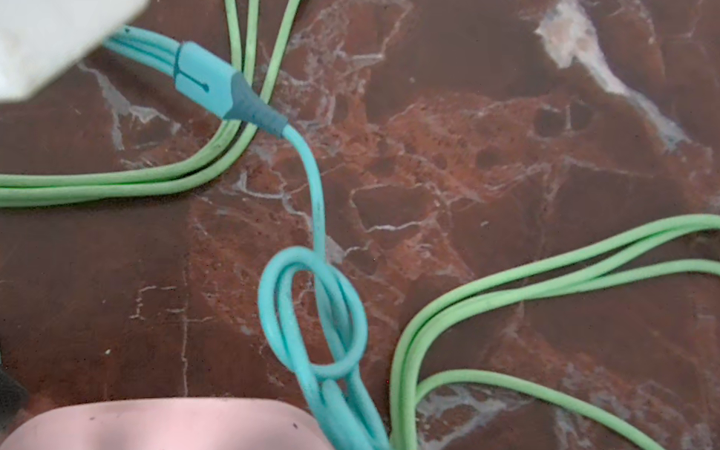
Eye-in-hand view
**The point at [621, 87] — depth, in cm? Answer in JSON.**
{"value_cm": 21.6}

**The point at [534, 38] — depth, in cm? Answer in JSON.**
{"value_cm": 21.5}

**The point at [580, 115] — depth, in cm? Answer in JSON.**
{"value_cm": 20.9}

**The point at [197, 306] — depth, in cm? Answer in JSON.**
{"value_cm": 15.6}

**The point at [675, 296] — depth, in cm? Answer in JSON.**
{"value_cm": 19.4}

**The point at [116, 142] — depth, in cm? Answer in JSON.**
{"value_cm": 16.7}

